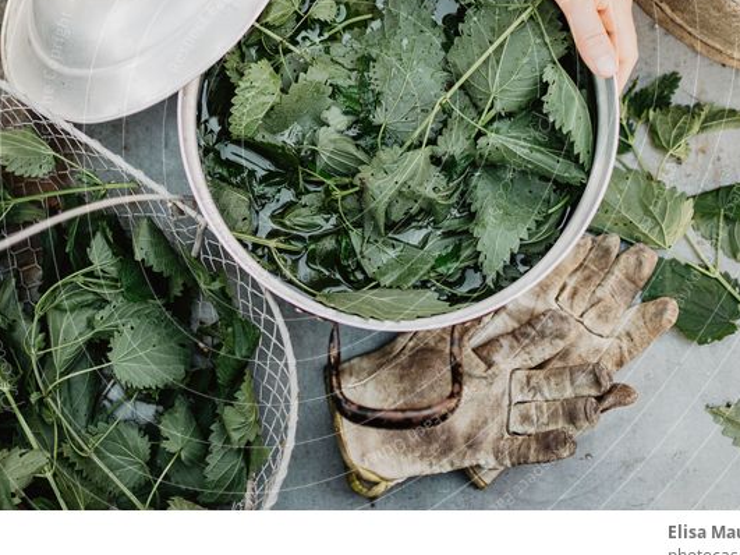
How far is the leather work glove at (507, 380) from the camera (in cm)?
51.6
